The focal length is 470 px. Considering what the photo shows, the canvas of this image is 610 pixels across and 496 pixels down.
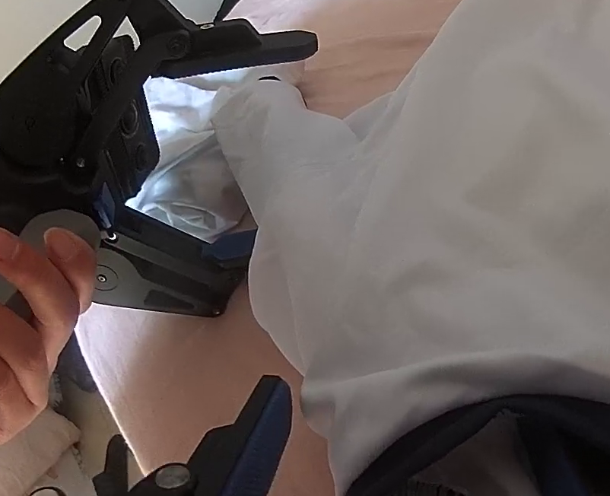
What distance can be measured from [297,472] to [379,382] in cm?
6.2

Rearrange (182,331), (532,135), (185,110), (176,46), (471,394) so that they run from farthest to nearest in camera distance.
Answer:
(185,110), (182,331), (176,46), (532,135), (471,394)

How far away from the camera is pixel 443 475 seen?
0.308 ft

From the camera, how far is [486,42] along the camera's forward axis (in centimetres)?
16.0

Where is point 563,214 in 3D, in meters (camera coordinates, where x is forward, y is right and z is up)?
(0.099, 0.061, 0.008)

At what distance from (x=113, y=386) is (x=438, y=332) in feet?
0.802

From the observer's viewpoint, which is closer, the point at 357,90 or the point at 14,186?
the point at 14,186

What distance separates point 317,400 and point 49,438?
1584 mm

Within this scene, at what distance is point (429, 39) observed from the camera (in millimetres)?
254

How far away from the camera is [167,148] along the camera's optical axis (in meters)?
0.300

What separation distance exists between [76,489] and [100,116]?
1408 mm

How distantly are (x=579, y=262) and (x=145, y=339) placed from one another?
24.8 centimetres

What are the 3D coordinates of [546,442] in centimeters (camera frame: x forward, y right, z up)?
(7.8, 4.6, -3.9)

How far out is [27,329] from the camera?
0.148m

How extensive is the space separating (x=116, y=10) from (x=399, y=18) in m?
0.228

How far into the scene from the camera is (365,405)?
0.098 meters

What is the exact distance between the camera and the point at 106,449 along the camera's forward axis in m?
1.179

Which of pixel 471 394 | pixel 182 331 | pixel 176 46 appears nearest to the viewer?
pixel 471 394

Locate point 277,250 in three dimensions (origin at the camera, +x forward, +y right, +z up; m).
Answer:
(0.163, -0.010, -0.001)

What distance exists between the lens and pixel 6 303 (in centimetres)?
14.4

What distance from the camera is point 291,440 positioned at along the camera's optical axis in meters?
0.149

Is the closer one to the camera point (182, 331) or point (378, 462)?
point (378, 462)

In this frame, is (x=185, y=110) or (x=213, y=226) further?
(x=185, y=110)
